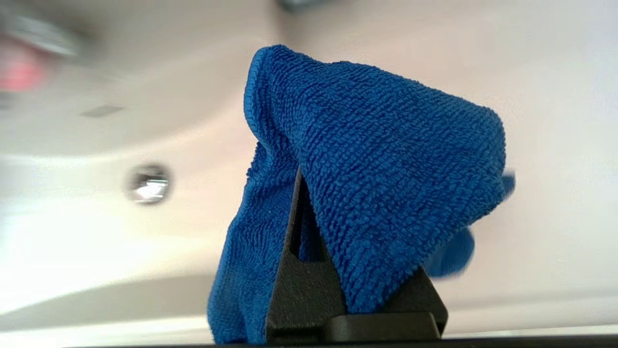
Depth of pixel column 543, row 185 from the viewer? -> It's 30.7 cm away.
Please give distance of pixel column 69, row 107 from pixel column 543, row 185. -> Looks like 64.6 cm.
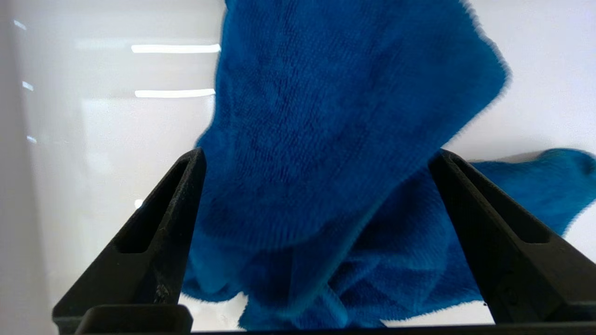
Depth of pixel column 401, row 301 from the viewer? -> It's 15.8 cm away.
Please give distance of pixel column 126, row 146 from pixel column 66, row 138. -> Looks like 3.7 cm.
